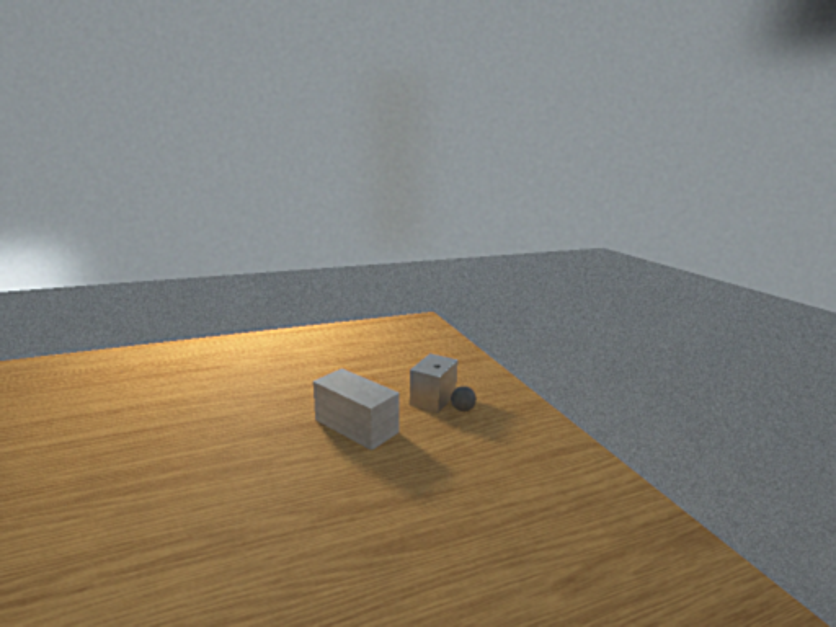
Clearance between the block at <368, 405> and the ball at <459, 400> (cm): 10
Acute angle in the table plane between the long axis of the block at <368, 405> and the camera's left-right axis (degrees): 39
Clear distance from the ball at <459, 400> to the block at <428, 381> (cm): 1
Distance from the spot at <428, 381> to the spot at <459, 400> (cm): 6
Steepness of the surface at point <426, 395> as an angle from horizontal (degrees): 90
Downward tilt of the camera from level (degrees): 19
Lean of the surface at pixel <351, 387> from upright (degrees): 89
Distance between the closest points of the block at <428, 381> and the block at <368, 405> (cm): 7
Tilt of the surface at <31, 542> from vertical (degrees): 90
